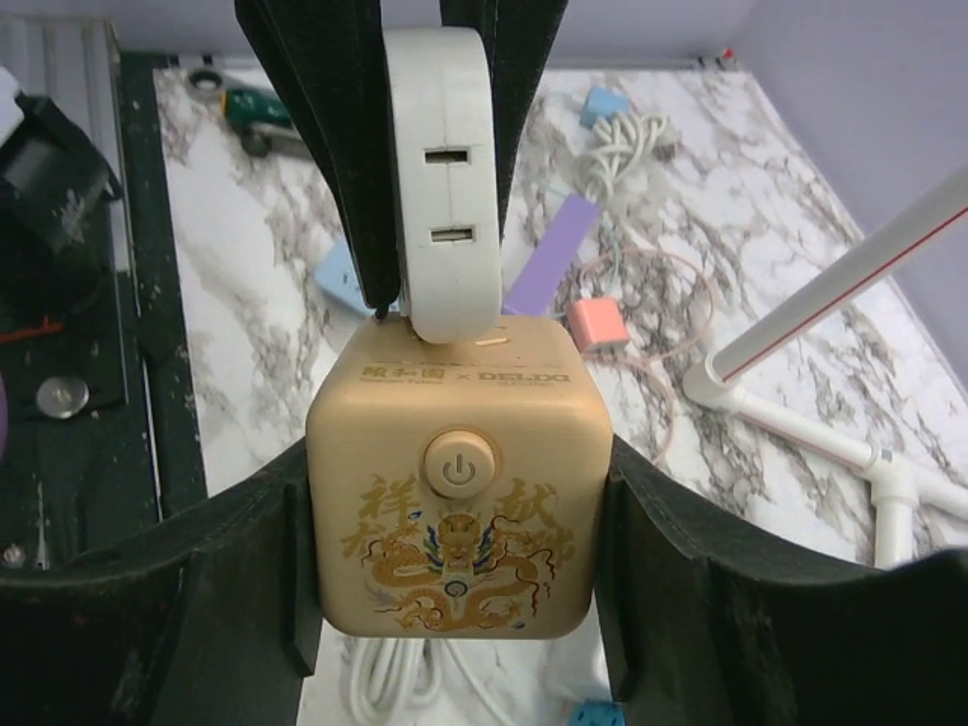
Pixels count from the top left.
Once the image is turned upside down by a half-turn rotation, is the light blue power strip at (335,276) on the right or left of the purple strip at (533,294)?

right

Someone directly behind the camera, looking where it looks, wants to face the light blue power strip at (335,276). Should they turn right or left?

left

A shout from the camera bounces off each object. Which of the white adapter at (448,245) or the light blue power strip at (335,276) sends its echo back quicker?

the white adapter

